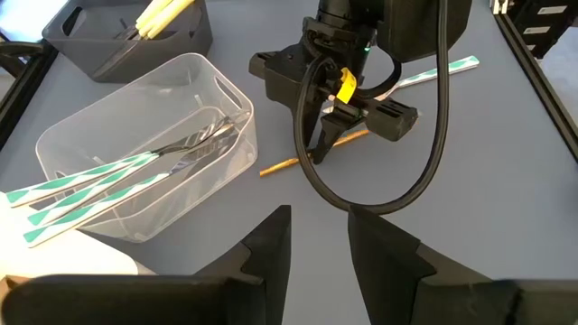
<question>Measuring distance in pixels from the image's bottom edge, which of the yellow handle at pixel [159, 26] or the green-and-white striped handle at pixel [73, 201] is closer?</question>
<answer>the green-and-white striped handle</answer>
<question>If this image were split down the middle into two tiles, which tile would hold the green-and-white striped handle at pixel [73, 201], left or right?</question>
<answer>left</answer>
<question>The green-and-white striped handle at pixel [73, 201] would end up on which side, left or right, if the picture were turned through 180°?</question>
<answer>right</answer>
